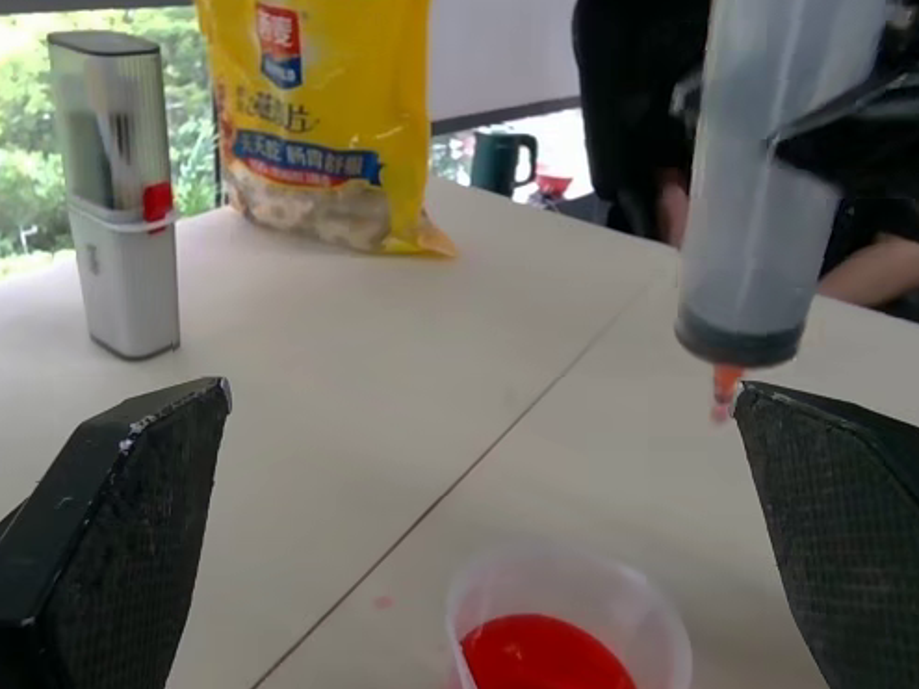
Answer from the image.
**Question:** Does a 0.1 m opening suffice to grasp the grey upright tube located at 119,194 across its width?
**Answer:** Yep

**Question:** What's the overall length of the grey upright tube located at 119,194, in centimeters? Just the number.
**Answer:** 19.8

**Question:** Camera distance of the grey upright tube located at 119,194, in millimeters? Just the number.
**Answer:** 430

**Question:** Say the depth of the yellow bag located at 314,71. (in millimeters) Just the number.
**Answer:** 574

